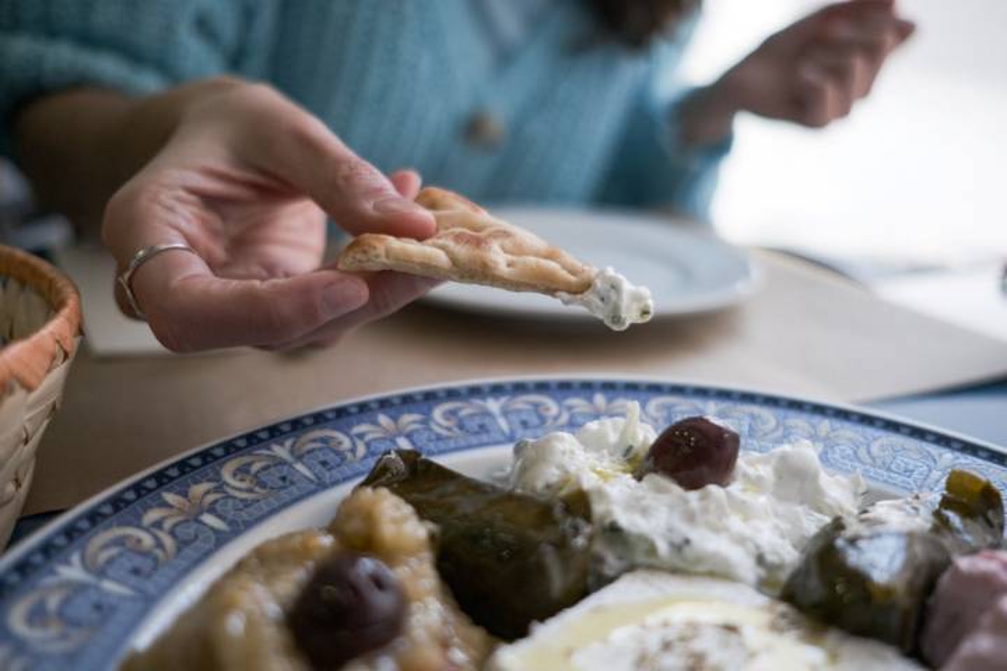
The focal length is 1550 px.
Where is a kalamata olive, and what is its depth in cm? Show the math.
Location: (693, 453)
Edges: (637, 469), (737, 449)
Size in the image = √((737 − 637)² + (469 − 449)²) = 102 px
Real size ≈ 2.6 cm
Distance from the camera = focal length × real size / size in the image = 1550 × 2.6 / 102 = 39.5 cm
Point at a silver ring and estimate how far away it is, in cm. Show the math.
Location: (140, 262)
Edges: (126, 299), (169, 242)
Size in the image = √((169 − 126)² + (299 − 242)²) = 71 px
Real size ≈ 1.9 cm
Distance from the camera = focal length × real size / size in the image = 1550 × 1.9 / 71 = 41.5 cm
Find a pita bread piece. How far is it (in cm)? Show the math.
Location: (497, 260)
Edges: (360, 235), (651, 302)
Size in the image = √((651 − 360)² + (302 − 235)²) = 299 px
Real size ≈ 7.6 cm
Distance from the camera = focal length × real size / size in the image = 1550 × 7.6 / 299 = 39.4 cm
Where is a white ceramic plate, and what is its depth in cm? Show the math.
Location: (625, 249)
Edges: (427, 297), (748, 260)
Size in the image = √((748 − 427)² + (297 − 260)²) = 323 px
Real size ≈ 13.3 cm
Distance from the camera = focal length × real size / size in the image = 1550 × 13.3 / 323 = 63.8 cm
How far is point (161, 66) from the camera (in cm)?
65.0
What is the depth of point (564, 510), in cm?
37.7
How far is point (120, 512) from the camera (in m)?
0.369
